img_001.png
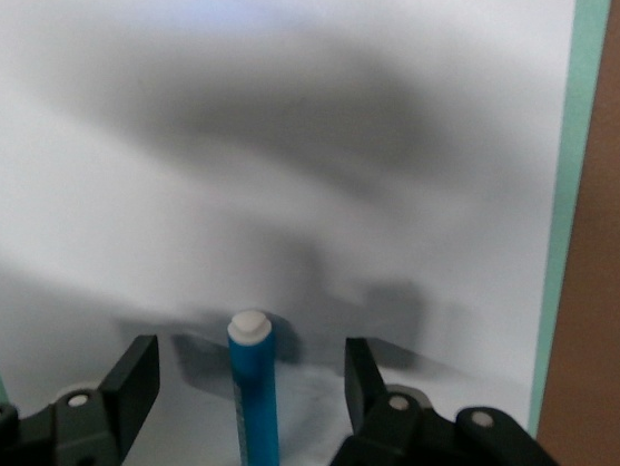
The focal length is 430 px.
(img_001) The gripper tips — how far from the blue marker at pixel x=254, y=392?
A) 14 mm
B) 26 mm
A

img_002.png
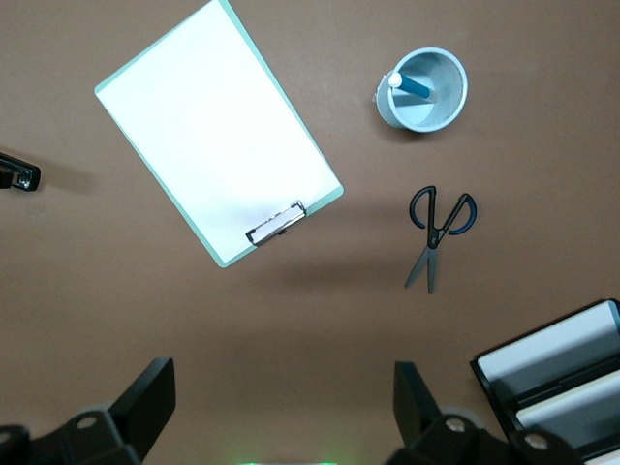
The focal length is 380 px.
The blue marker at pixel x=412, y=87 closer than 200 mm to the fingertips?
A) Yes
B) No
B

